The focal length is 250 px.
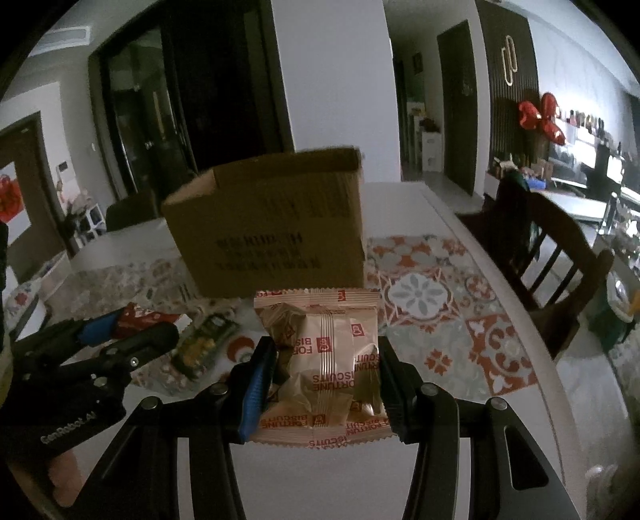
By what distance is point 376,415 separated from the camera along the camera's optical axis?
0.09 metres

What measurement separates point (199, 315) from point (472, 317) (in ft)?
1.12

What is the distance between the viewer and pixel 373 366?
98mm

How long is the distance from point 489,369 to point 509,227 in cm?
43.5

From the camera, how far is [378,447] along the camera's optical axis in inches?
6.14

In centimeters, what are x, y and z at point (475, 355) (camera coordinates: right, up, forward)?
(15.0, -7.9, 20.4)

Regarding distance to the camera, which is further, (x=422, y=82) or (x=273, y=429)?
(x=422, y=82)

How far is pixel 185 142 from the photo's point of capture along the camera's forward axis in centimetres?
129.4

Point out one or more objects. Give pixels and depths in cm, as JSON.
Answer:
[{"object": "green snack packet", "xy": [204, 346], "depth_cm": 24.2}, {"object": "pale fortune biscuit packet", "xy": [320, 368], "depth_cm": 9.5}, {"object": "patterned tablecloth", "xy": [436, 316], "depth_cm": 25.2}]

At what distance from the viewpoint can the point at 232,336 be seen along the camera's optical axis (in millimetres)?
267

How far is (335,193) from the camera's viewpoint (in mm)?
209

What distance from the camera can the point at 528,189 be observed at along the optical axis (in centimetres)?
39.9

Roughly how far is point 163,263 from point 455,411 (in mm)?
538

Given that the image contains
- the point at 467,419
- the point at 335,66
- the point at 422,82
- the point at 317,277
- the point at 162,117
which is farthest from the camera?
the point at 422,82

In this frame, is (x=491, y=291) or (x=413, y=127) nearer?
(x=491, y=291)

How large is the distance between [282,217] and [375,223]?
250 mm

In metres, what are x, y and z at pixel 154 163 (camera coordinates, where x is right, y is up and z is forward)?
(-1.273, 0.843, 1.391)

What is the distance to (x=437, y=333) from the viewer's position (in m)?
0.23
